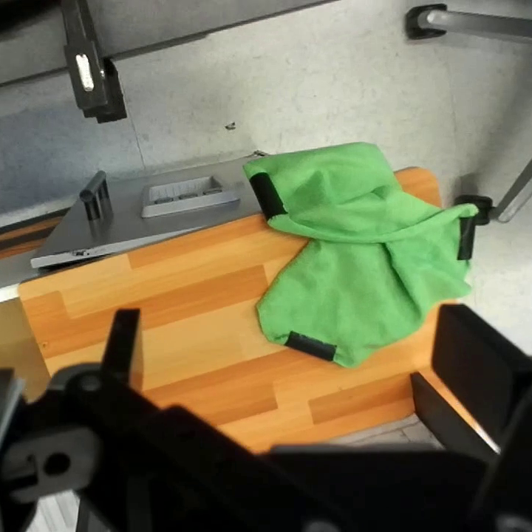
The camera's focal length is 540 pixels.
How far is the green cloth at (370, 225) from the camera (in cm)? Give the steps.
Real size ≈ 19.3 cm
Endpoints: (363, 143), (382, 347)
Apparent size = √((382 − 363)² + (347 − 143)²) = 205 px
Depth = focal length × real size / apparent size = 540 × 19.3 / 205 = 50.8 cm
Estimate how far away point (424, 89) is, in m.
1.071
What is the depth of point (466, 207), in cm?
51.6
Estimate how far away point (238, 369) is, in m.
0.536
